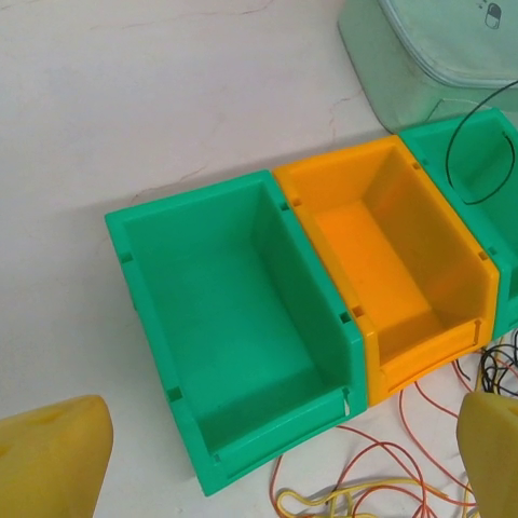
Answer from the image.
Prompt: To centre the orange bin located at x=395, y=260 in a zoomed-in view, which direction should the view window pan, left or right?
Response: right

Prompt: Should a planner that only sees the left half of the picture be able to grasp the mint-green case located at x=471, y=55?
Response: no

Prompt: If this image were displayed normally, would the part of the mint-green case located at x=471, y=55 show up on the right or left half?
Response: right

